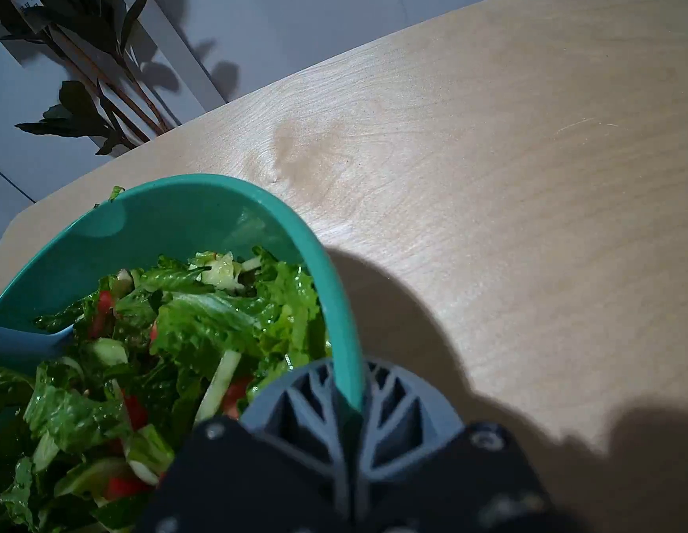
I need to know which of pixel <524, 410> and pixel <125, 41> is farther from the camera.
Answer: Pixel <125, 41>.
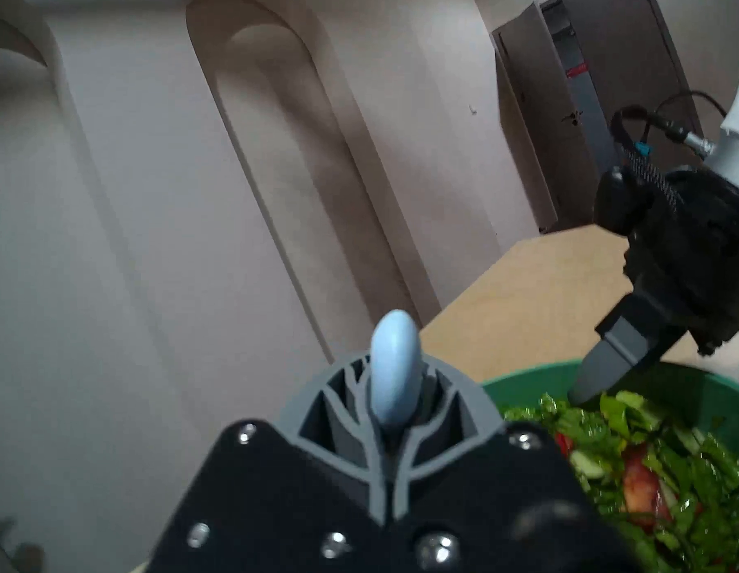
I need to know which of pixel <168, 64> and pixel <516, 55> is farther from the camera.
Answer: Pixel <516, 55>.
